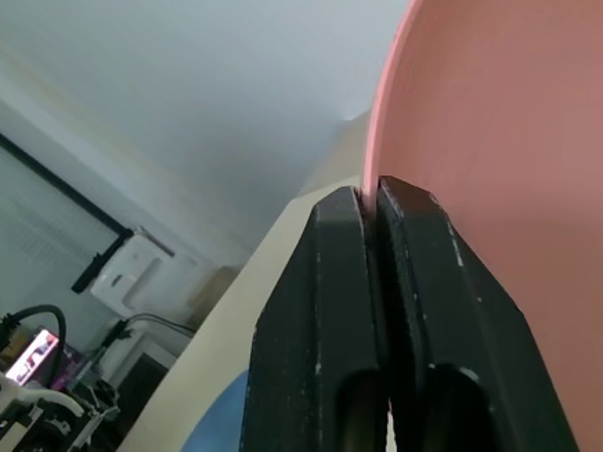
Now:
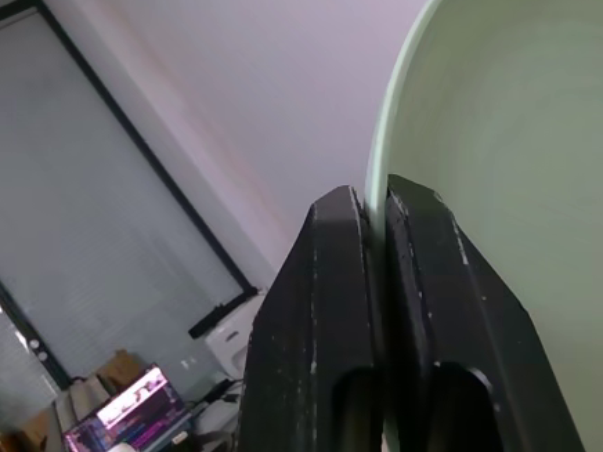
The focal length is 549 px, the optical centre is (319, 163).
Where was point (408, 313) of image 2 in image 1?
on the gripper
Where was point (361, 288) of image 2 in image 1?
on the gripper
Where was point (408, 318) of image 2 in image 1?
on the gripper
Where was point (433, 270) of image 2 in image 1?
on the gripper
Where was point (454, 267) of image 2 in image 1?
on the gripper
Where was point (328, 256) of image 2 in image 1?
on the gripper
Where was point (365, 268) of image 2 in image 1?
on the gripper
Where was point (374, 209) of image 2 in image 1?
on the gripper
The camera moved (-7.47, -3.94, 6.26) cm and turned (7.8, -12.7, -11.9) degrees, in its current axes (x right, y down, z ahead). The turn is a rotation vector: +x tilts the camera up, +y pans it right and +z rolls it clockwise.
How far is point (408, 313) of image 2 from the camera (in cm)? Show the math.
Same point in image 1: it moves with the camera, so can't triangulate
Depth by eye ≈ 6.7 cm
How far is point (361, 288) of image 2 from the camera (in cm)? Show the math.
Same point in image 1: it moves with the camera, so can't triangulate
Depth by eye ≈ 6.7 cm
